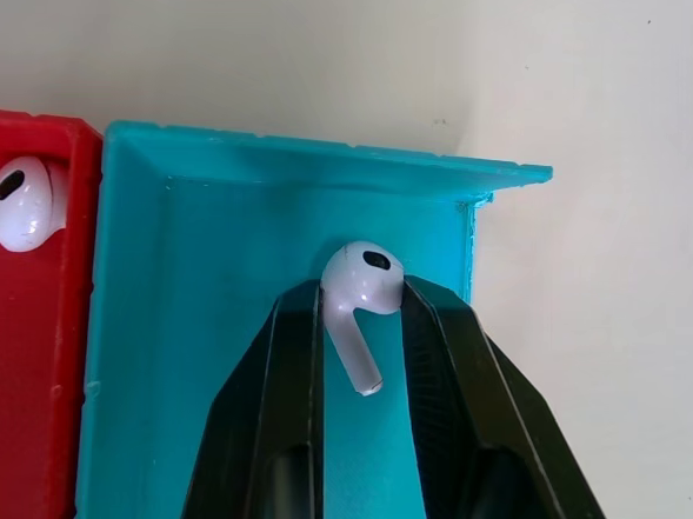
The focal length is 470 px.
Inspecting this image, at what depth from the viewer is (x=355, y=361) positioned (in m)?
0.095

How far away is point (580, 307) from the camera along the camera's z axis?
13.1 centimetres

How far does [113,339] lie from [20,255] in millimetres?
39

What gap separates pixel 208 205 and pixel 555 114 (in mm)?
96

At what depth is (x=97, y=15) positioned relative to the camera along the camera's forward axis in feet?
0.338

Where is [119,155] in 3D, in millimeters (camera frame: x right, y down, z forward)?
(-38, -17, 76)

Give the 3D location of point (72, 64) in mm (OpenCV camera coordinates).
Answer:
(-62, -44, 101)

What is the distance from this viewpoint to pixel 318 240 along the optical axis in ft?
0.369

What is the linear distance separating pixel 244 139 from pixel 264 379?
0.044m

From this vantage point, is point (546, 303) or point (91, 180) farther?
point (546, 303)

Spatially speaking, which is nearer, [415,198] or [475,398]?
[475,398]

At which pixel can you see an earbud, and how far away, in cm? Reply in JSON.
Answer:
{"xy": [359, 292], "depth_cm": 9.2}

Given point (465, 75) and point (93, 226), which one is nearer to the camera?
point (93, 226)

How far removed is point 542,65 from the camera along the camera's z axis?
0.127m

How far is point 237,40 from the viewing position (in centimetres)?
11.1

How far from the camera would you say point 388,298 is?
0.094m

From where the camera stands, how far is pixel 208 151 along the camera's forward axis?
83 millimetres
